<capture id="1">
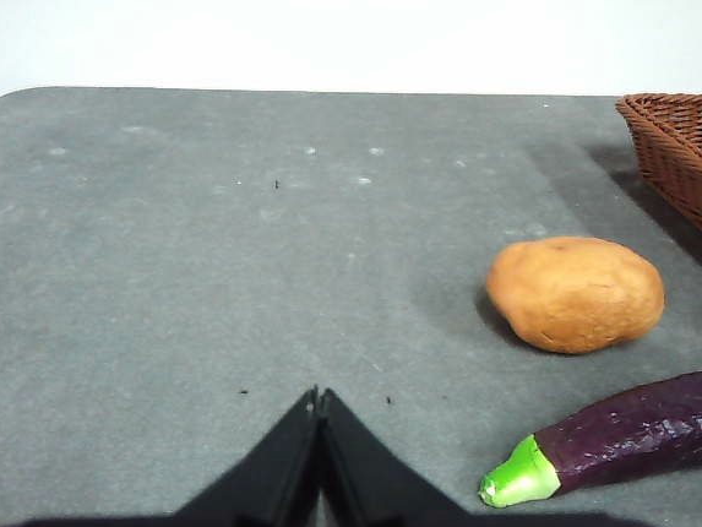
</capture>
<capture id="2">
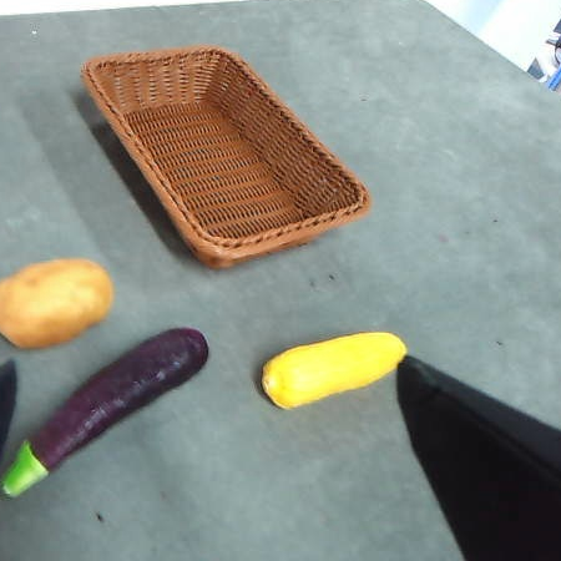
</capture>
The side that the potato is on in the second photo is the left.
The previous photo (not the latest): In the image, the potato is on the right.
